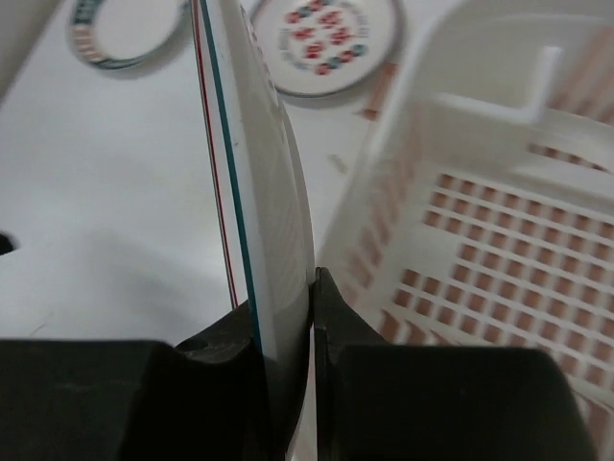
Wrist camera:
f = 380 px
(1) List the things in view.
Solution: Plates, a white slotted rack or basket, black gripper fingers, a white surface
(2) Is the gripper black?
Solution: Yes, the gripper is black.
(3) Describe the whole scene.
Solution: A black gripper holds a white plate edge-on above a white surface. To the right is a white rack or basket with a grid of openings, through which a brownish surface shows. Near the top are a round item with red and blue marks and another round white item with a dark rim.
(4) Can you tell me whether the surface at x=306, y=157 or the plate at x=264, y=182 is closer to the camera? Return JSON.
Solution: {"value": "plate at x=264, y=182"}
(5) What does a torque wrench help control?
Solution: It helps control how tightly a bolt or nut is turned.
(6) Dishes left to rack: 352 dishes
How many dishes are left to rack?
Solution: There are 352 dishes left to rack.
